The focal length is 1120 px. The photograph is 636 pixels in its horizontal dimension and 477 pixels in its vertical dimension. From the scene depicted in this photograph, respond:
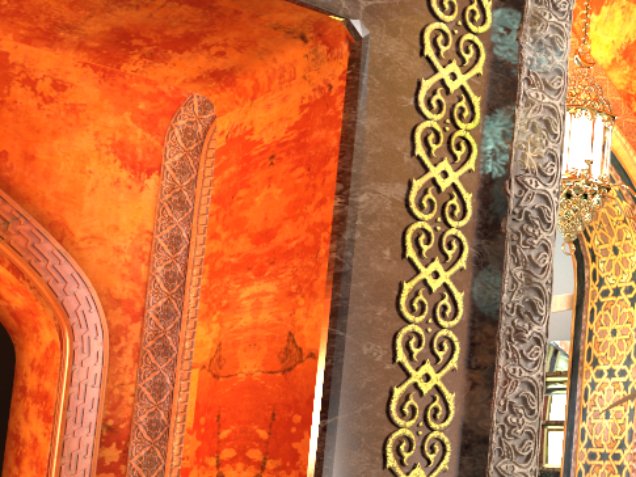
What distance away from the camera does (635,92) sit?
861 cm

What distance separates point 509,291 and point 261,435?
950mm

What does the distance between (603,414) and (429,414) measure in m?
5.55

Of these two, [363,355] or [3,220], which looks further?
[3,220]

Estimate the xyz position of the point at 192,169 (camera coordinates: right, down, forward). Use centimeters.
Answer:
(-68, -37, 696)

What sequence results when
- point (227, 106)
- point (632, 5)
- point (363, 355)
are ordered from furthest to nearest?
point (632, 5), point (227, 106), point (363, 355)

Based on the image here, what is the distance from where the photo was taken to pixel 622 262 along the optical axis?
9.00 meters

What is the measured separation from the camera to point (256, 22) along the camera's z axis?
13.0ft

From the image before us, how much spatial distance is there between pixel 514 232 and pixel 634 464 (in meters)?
5.19

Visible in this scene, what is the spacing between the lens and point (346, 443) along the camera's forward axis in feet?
11.8

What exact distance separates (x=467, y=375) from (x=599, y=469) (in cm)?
543

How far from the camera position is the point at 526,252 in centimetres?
390

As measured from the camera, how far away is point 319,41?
156 inches

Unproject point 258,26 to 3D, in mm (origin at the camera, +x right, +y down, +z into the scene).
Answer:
(-184, -682, 3993)

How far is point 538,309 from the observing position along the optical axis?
3.86 m

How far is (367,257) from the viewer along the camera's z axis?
3.73 meters

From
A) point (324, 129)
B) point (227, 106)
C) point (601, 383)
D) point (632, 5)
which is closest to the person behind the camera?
point (324, 129)

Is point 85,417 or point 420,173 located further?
point 85,417

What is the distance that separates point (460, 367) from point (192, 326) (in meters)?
3.14

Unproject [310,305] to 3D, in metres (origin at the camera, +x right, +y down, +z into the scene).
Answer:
(-0.03, 0.22, 3.78)

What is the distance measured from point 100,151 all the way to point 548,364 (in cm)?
521

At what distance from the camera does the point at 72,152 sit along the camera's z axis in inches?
264
